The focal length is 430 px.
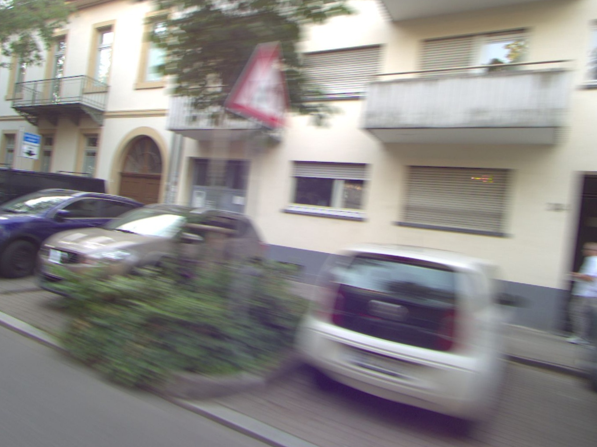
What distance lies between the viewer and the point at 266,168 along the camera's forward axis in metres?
11.5

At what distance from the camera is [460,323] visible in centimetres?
351

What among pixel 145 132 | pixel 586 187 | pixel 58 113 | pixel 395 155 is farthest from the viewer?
pixel 58 113

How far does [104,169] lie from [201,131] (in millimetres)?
5450

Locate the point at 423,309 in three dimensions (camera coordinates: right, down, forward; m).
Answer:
(1.01, 0.67, 3.51)

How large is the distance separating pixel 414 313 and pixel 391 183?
22.0 ft

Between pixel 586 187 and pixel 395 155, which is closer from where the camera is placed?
pixel 395 155

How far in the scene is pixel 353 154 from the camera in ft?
34.0

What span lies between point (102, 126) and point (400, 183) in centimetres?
1081

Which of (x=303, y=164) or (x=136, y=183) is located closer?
(x=303, y=164)

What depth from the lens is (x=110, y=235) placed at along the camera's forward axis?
6277 millimetres

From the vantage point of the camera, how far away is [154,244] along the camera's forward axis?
20.5ft

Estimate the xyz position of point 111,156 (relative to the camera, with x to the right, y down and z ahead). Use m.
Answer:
(-6.41, -2.20, 14.66)

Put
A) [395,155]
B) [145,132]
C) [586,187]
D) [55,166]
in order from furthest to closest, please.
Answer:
[55,166]
[145,132]
[586,187]
[395,155]

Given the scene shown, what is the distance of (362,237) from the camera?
10.1 m

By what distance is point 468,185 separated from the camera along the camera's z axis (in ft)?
30.0

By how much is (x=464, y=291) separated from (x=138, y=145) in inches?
568

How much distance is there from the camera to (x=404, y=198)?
386 inches

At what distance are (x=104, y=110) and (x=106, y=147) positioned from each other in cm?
131

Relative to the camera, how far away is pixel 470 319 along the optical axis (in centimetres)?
346

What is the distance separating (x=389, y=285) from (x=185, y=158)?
384 inches

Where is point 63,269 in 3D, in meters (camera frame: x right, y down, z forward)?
(-3.09, 0.58, 5.56)
